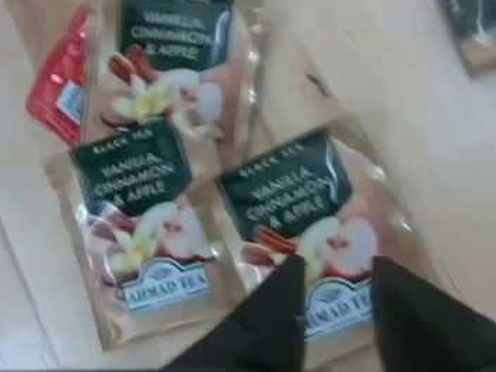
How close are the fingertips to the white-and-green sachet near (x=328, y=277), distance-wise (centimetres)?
5.1 cm

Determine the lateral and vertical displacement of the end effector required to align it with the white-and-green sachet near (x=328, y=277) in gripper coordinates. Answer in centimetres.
right: 0.1 cm; down: 2.7 cm

